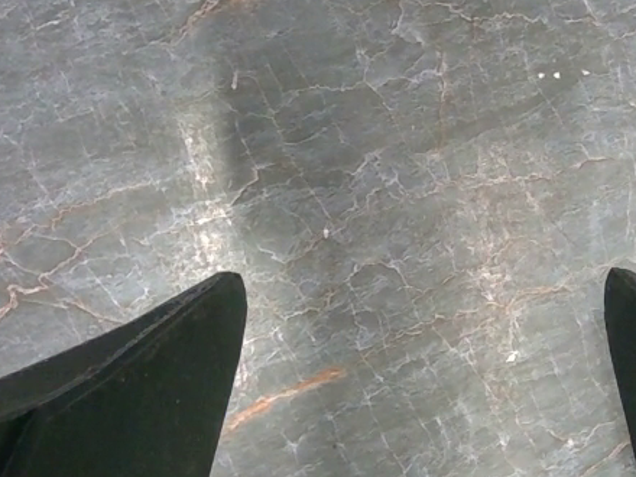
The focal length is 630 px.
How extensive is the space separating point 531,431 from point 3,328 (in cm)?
23.6

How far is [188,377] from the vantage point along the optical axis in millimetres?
120

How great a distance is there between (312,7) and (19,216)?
5.53 inches

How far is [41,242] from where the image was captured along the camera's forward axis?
26.8cm

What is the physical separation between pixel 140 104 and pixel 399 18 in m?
0.11

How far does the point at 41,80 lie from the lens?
25.4 centimetres

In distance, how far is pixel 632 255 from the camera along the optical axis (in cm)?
27.9

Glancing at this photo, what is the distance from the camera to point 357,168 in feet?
0.87

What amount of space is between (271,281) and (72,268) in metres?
0.08

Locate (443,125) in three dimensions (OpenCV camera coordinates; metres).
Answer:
(0.054, -0.049, 0.262)

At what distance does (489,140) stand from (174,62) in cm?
13.3

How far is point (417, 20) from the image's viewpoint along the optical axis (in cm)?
25.1

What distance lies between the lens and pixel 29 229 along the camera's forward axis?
10.51 inches

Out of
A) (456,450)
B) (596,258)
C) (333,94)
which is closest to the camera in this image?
(333,94)

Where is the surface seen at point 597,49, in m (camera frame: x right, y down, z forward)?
(0.123, -0.083, 0.256)

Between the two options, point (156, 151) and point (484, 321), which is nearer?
point (156, 151)

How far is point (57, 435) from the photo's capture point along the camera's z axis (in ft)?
0.27

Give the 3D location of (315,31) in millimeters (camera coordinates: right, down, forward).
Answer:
(0, -84, 252)

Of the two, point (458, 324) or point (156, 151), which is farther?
point (458, 324)

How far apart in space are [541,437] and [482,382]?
0.149 ft

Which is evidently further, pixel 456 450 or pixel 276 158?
pixel 456 450

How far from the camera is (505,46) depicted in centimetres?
25.5

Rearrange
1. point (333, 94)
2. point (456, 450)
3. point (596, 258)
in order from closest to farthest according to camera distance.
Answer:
point (333, 94)
point (596, 258)
point (456, 450)
